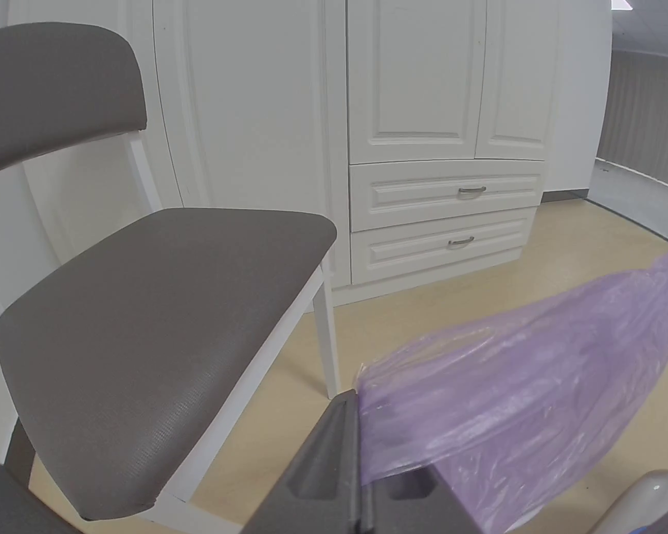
distance from the spot at (467,56) to the spot at (193,270)? Report lengths in inches. Leave out the unit.
31
How far off is the spot at (245,289) from whoever took this picture? Report lengths in inches. Leave out the unit.
9
Is the separation between the spot at (204,292) and the camera under 7 inches? Reply YES or NO.
NO
checking depth order, the spot at (157,389) or the spot at (455,262) nearer the camera?
spot at (157,389)
Quick one: depth of the spot at (193,270)? Report lengths in inches. Leave out the unit.
10
How far does the spot at (157,389) sit from the spot at (204,292)? Report lengths in inches. Leave out the unit.
4
What's the depth of the spot at (316,71) in this frame? Report lengths in inches. Leave out the unit.
19
Could you work out the distance between the spot at (455,262) and the spot at (316,71)? Report lengths in inches. Leave out the unit.
29
